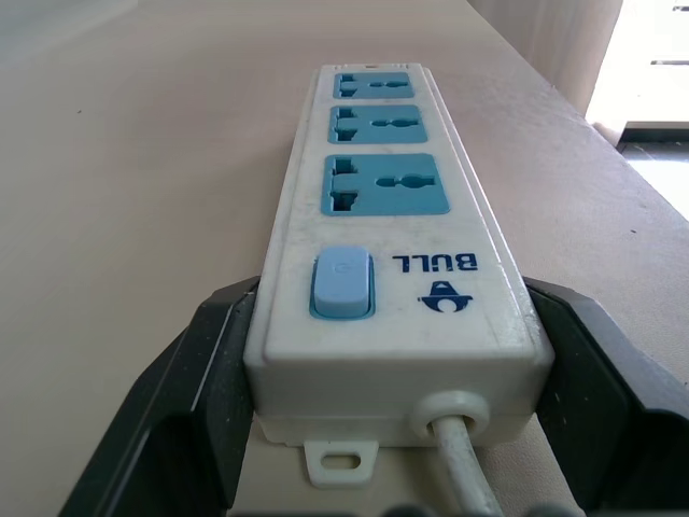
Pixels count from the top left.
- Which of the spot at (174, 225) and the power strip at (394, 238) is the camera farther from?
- The spot at (174, 225), by depth.
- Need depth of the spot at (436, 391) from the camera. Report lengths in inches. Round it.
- It's 3in away.
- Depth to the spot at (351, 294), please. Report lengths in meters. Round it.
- It's roughly 0.08m from the lens.
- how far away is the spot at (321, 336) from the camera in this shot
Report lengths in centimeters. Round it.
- The camera is 8cm from the spot at (321, 336).
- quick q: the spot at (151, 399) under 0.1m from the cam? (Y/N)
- Y.
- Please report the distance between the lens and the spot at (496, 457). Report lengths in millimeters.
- Somewhere near 91mm.
